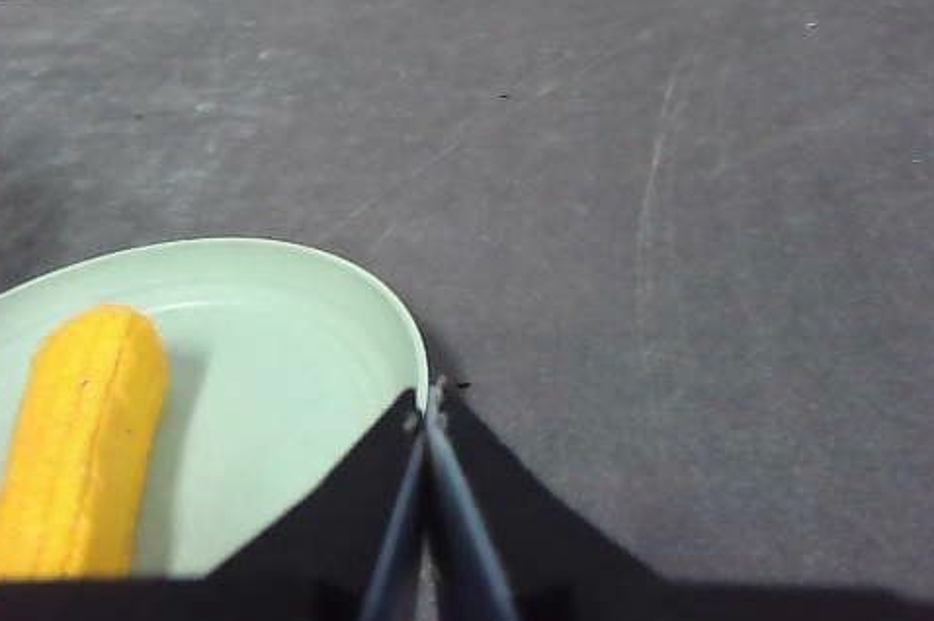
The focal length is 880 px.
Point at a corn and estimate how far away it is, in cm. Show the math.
Location: (75, 467)
Edge pixels: (12, 437), (146, 465)
Apparent size = sqrt((146 - 12)^2 + (465 - 437)^2) = 137 px
True size: about 4.0 cm
Depth = focal length * true size / apparent size = 880 * 4.0 / 137 = 25.7 cm
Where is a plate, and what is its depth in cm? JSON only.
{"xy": [292, 348], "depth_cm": 33.3}
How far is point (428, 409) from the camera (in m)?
0.12
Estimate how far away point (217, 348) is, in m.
0.34
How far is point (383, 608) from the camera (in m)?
0.09
